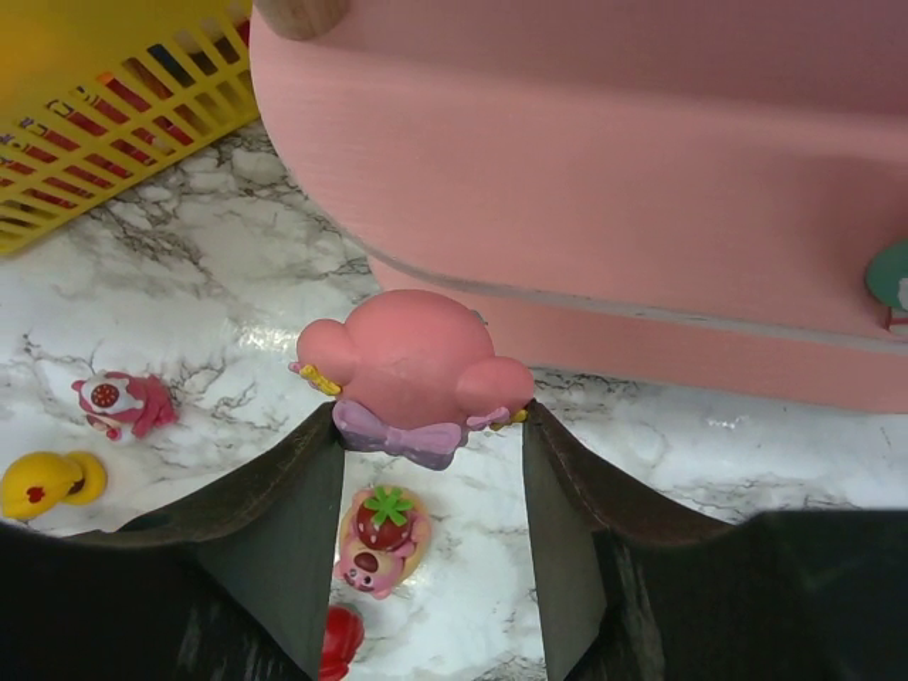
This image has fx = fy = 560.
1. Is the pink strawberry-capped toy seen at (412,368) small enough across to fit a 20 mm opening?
no
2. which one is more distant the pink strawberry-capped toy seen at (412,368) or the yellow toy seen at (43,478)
the yellow toy
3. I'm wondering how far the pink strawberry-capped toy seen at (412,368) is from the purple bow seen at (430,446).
approx. 19 mm
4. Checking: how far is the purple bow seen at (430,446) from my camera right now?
approx. 130 mm
